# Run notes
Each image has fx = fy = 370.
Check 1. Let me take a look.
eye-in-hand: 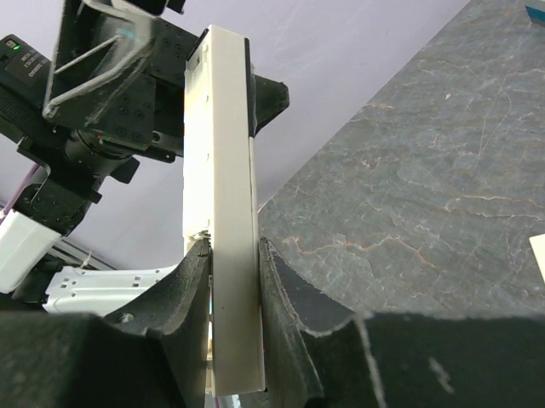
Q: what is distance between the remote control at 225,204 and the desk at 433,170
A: ~43 centimetres.
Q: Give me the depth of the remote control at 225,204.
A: ~14 centimetres.
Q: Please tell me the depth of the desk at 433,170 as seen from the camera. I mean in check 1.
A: ~50 centimetres.
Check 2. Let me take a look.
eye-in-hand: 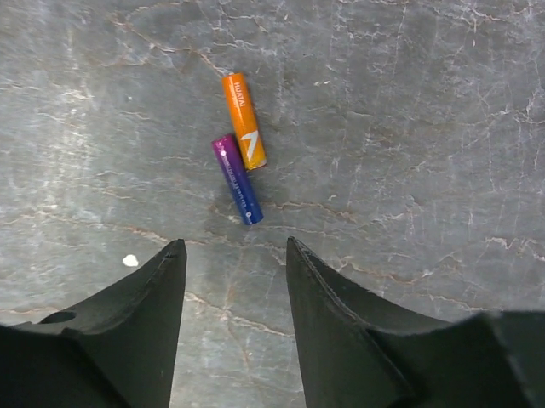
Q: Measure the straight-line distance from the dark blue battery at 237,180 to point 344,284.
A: ~9 centimetres.
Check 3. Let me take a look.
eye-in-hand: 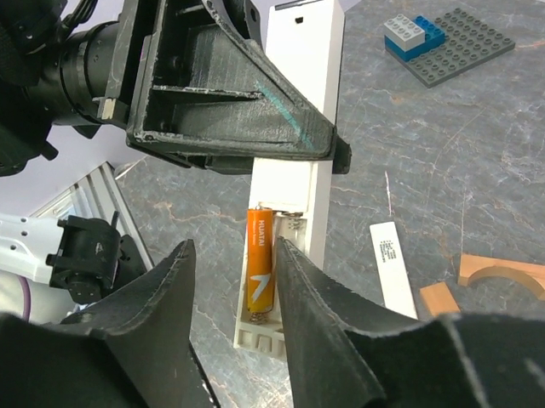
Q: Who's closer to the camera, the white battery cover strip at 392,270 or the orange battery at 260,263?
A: The orange battery.
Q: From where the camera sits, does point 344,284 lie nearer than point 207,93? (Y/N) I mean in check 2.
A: Y.
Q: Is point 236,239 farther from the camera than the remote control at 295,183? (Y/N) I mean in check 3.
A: Y.
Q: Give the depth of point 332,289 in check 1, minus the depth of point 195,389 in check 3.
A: 9 centimetres.
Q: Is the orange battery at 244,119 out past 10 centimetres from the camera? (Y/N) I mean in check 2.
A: Y.
